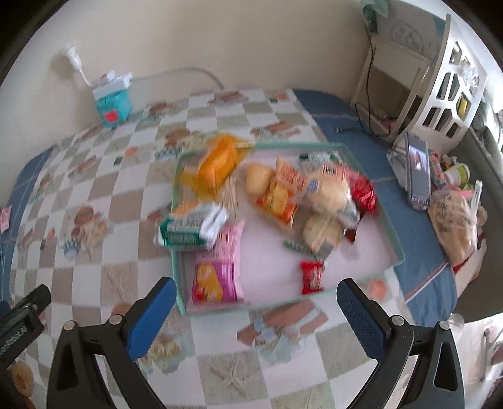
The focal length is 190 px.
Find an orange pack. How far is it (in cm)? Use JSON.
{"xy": [217, 164], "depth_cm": 22.3}
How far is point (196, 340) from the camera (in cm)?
17.7
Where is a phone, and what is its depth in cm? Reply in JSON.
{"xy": [417, 171], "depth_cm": 28.3}
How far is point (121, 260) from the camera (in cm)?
21.3
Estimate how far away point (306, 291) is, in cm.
20.2
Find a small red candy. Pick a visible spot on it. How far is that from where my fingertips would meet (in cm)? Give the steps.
Where the fingertips would meet: at (256, 275), depth ≈ 12.9 cm
Small red candy: at (311, 275), depth ≈ 20.8 cm
Forward = object depth - fingertip depth = 20.8 - 12.9 = 7.9 cm
Right of the fingertips ≈ 6.3 cm
Down from the fingertips ≈ 2.5 cm
Distance = √(forward² + right² + down²) = √(7.9² + 6.3² + 2.5²) = 10.4 cm
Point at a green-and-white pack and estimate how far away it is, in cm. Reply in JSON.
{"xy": [192, 228], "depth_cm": 17.6}
